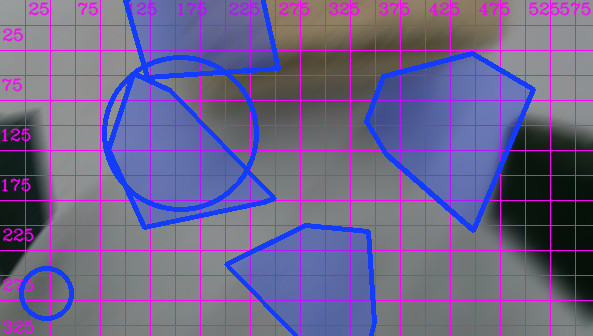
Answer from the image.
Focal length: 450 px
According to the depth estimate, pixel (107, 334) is 4.0 inches from the camera.
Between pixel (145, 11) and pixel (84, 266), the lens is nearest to pixel (84, 266).
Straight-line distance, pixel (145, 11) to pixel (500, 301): 5.0 inches.
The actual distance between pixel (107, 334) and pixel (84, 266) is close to 0.7 inches.
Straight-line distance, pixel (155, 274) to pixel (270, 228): 1.2 inches.
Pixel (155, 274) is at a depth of 4.2 inches.
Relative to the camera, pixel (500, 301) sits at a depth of 4.9 inches.
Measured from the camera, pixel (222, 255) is 4.4 inches away.
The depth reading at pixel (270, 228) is 4.6 inches.
